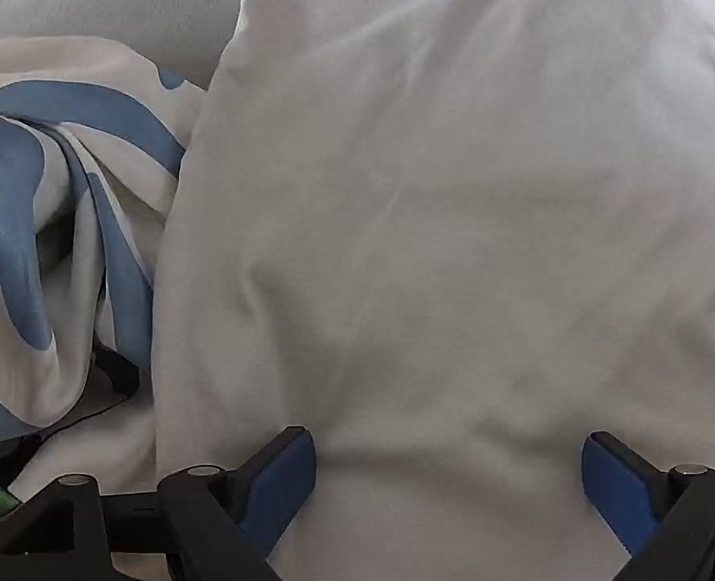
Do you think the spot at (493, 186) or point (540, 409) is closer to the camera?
point (540, 409)
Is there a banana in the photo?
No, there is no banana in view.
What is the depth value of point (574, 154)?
about 0.186 metres
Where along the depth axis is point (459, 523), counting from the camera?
about 0.129 metres
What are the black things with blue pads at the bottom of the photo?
Gripper fingers
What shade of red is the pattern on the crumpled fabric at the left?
It's blue, not red
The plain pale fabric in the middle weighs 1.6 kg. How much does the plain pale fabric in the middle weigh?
The plain pale fabric weighs 1.6 kg.
